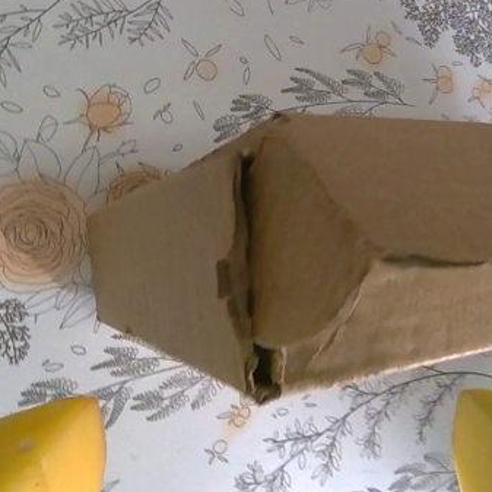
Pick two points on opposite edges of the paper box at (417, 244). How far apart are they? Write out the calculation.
Real size ≈ 4.7 cm
Edge pixels: (388, 118), (444, 358)
Size in pixels = √((444 - 388)² + (358 - 118)²) = 246 px
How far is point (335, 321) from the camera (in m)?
0.07
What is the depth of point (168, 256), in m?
0.12
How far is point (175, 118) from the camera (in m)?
0.24
